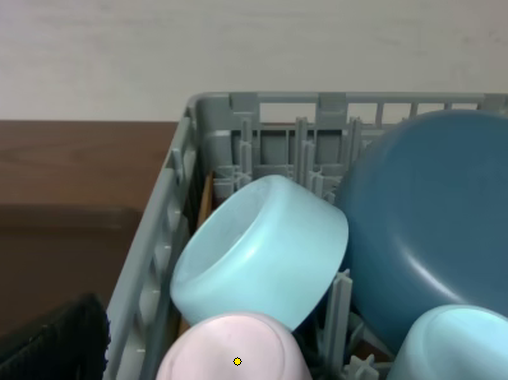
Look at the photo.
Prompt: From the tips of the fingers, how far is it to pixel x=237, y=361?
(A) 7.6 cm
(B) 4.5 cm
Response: A

